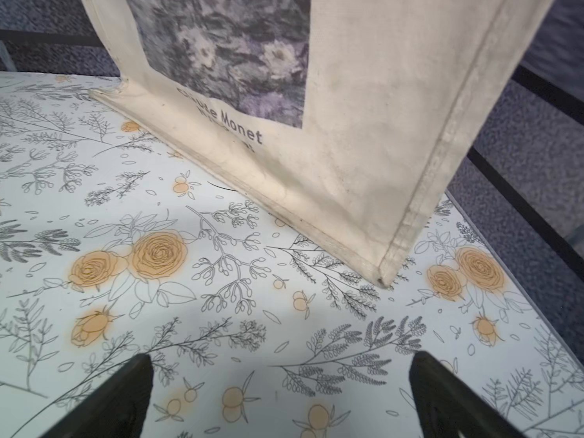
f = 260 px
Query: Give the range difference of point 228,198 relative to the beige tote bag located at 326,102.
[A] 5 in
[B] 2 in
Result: B
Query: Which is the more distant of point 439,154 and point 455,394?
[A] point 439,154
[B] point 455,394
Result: A
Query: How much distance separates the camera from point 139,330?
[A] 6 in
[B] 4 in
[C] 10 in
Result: A
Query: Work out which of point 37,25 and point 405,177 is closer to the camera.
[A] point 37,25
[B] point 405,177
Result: B
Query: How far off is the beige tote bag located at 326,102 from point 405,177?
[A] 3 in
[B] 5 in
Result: A
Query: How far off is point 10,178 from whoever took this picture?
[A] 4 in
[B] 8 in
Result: B
